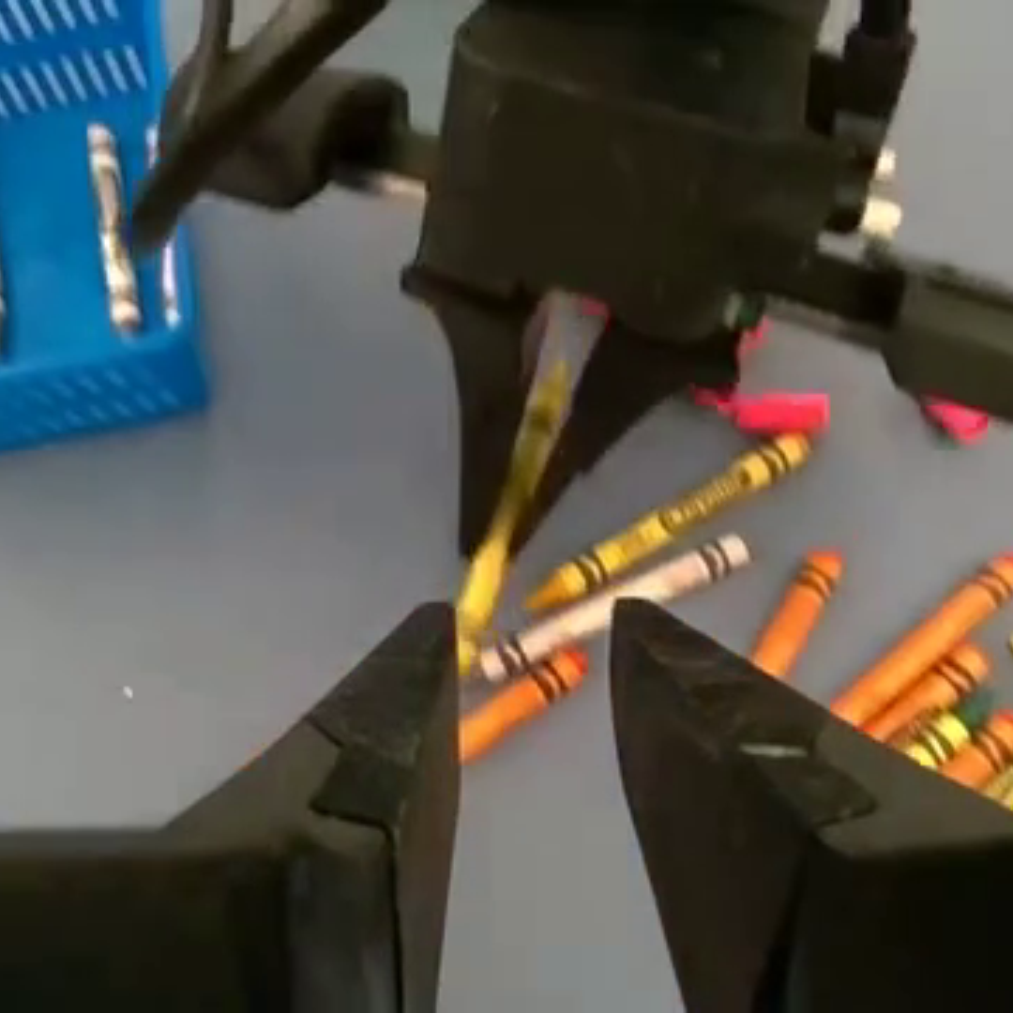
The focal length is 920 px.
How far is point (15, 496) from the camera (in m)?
0.27
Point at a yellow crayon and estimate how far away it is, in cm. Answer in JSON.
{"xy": [758, 468], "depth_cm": 25.4}
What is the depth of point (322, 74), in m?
0.19
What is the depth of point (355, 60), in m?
0.33
